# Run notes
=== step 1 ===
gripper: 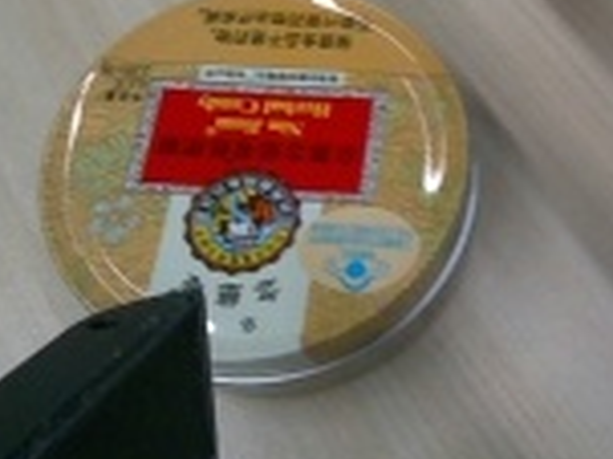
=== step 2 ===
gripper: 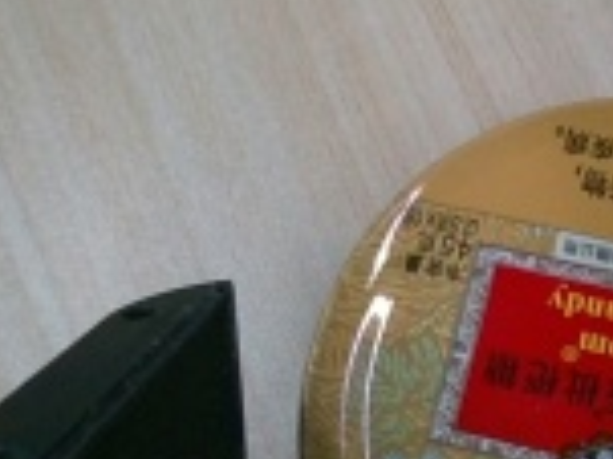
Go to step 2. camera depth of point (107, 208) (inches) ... 5.3
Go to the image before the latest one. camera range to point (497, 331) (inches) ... 6.1
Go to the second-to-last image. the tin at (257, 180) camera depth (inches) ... 5.9
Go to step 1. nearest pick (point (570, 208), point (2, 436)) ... point (2, 436)
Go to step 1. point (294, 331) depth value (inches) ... 5.4
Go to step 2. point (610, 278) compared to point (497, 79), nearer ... point (610, 278)
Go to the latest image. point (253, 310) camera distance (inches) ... 4.9
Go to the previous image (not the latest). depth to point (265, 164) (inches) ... 5.9
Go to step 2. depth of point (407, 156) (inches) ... 4.9
